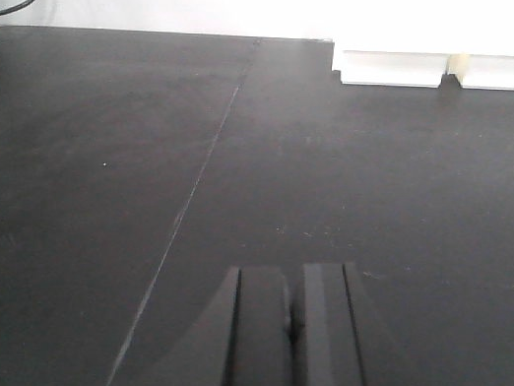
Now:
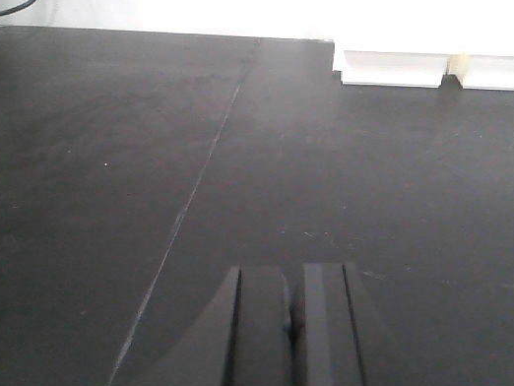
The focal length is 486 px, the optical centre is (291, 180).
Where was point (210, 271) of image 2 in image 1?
[209, 271]
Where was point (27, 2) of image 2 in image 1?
[25, 1]
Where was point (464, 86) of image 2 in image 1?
[463, 86]
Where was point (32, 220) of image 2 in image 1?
[30, 219]
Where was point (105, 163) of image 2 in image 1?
[104, 163]
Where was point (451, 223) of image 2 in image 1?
[451, 222]
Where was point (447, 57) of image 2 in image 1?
[447, 57]
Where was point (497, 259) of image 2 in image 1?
[497, 259]
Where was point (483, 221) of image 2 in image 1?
[483, 220]
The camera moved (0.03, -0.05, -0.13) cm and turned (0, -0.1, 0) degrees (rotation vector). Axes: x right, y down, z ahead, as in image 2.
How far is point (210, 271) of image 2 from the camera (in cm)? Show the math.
Match in image 1: (209, 271)
Lens distortion: small
With the camera's turn undone = (209, 271) rotated by (0, 0.1, 0) degrees = (210, 271)
Shift in x = 210 - 210 = 0 px, too small to triangulate
Estimated depth ≈ 34.1 cm
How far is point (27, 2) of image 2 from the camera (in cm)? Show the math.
Match in image 1: (25, 1)
Lens distortion: small
With the camera's turn undone = (25, 1) rotated by (0, 0.1, 0) degrees = (26, 1)
Shift in x = 26 - 27 = -1 px, too small to triangulate
Estimated depth ≈ 79.9 cm
